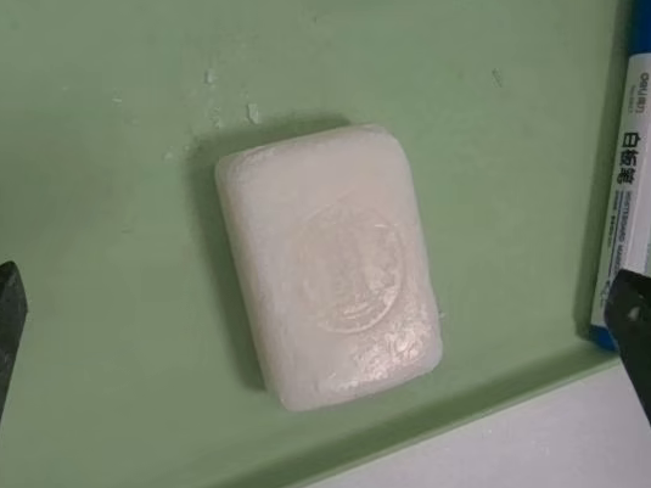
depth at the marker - 279mm
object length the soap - 86mm
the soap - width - 61mm
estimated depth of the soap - 248mm
